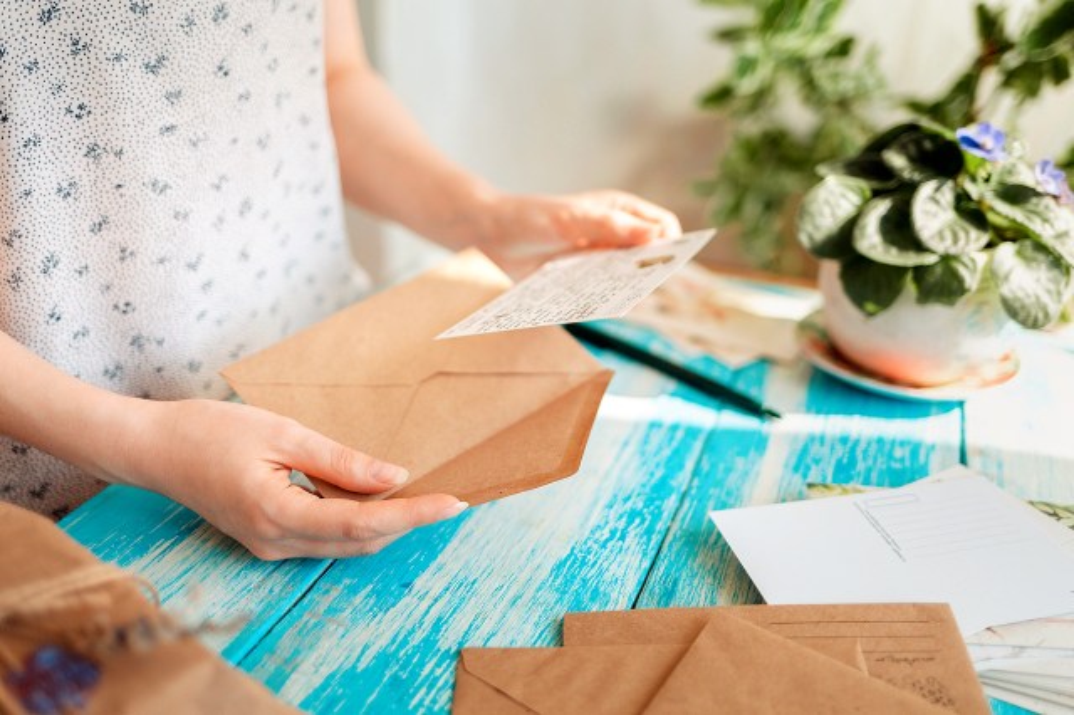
The segment joining the black pen at (673, 370) and the white ceramic pot at (917, 333) has a length of 13.4 cm.
The estimated depth of the white ceramic pot from the camera is 65.7 cm.
Between the kraft paper envelope at (437, 388) and the plant saucer at (888, 386), the distance is 25.2 cm.
